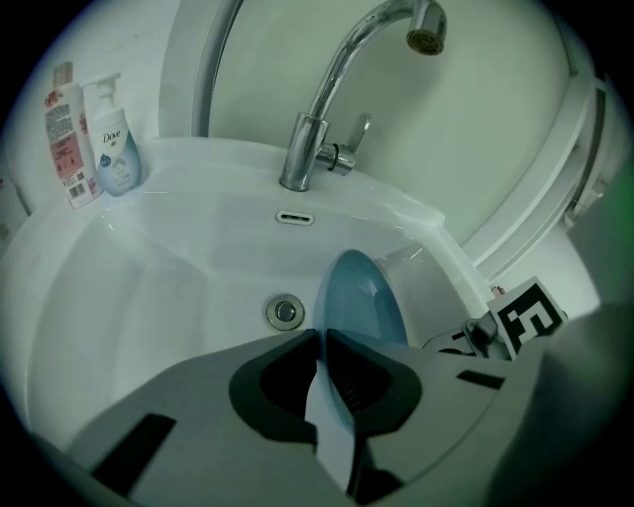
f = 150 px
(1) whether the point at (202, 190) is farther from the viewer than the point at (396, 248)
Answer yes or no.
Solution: no
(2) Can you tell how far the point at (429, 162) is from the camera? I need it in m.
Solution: 0.41
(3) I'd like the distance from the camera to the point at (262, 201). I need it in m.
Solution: 0.18
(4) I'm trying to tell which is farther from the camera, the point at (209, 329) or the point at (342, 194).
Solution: point at (342, 194)
